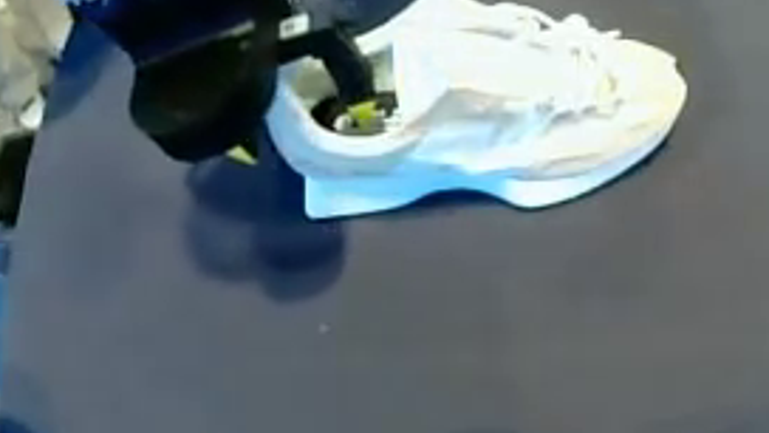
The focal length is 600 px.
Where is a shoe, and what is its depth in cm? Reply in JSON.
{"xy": [524, 106], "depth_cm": 33.9}
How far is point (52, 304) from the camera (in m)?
0.402
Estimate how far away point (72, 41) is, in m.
0.503
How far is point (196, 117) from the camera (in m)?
0.228
